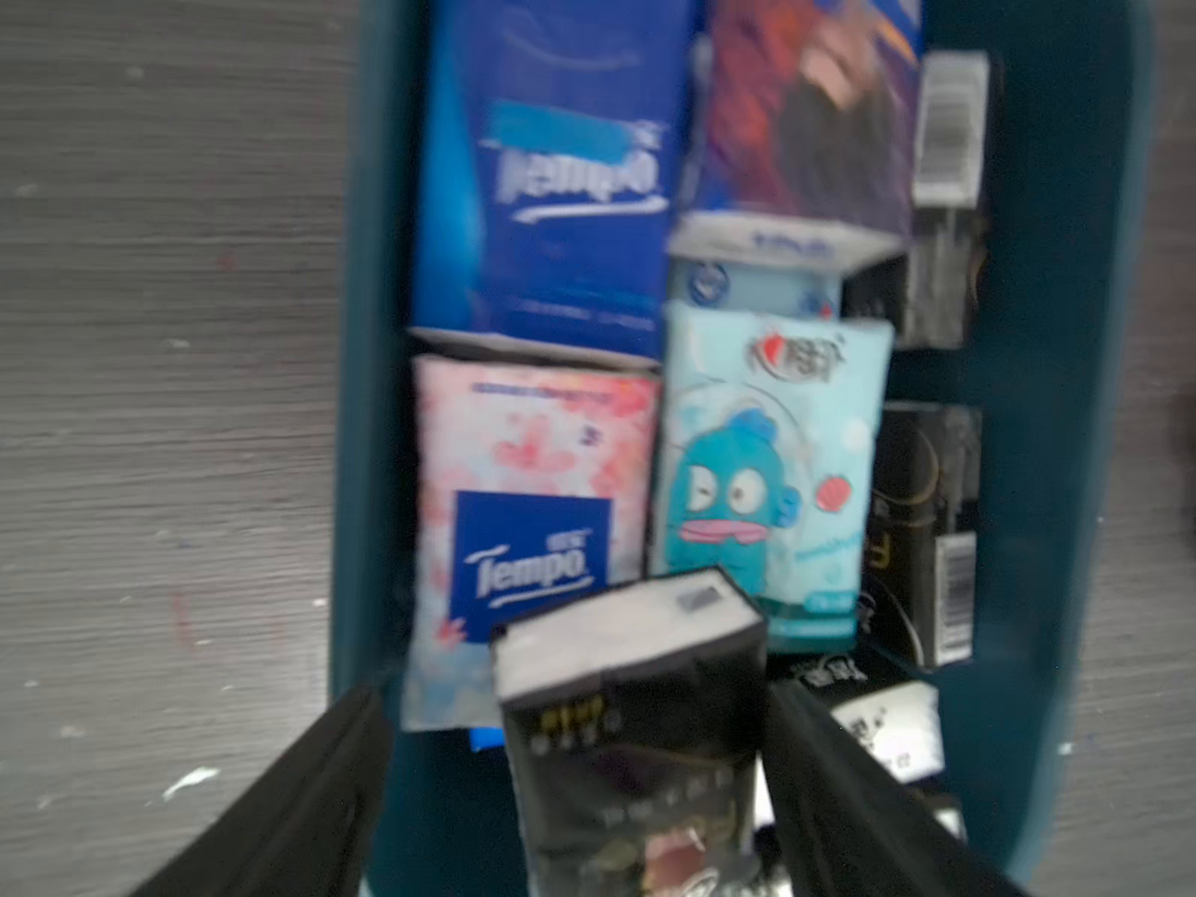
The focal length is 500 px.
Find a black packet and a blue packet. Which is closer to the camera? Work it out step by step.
Black packet: at (921, 543), depth: about 12.3 cm
Blue packet: at (558, 82), depth: about 9.6 cm
Comparison: 9.6 < 12.3
Closer to the camera: blue packet
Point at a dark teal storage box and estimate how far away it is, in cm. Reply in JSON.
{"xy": [1036, 368], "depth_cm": 11.4}
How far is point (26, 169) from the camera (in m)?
0.137
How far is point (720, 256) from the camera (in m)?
0.112
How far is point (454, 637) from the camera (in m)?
0.099
